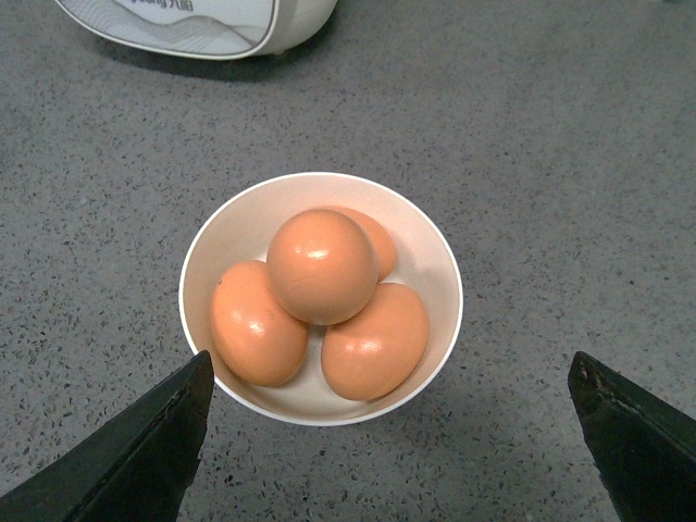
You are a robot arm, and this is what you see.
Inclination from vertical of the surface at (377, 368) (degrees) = 66
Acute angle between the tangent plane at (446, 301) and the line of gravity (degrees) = 26
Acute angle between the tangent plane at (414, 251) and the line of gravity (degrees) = 32
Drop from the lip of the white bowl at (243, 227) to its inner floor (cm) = 3.7
